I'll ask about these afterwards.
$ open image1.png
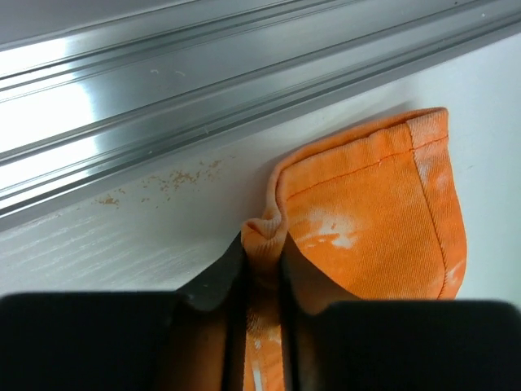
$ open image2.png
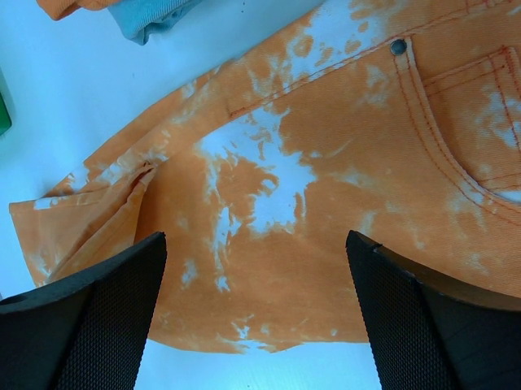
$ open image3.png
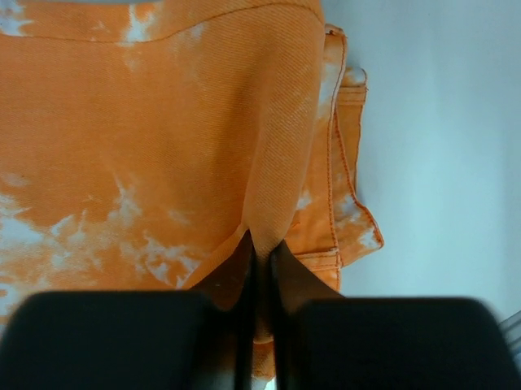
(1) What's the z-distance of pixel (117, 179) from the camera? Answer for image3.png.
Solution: 20.0 cm
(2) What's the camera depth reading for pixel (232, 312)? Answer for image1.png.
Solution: 7.1 cm
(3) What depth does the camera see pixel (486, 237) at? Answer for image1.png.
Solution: 24.6 cm
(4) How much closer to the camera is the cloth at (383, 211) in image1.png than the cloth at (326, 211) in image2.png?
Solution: 4.6 cm
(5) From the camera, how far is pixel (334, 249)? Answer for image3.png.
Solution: 23.5 cm
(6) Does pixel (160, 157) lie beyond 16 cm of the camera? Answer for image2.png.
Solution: yes
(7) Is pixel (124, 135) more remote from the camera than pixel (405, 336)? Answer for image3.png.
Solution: yes
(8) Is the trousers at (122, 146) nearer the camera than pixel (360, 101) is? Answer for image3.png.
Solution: yes
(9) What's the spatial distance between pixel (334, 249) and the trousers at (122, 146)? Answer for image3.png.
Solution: 16.1 cm
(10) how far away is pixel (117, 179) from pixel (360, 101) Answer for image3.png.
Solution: 18.3 cm
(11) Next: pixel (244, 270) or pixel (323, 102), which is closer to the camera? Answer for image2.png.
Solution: pixel (323, 102)
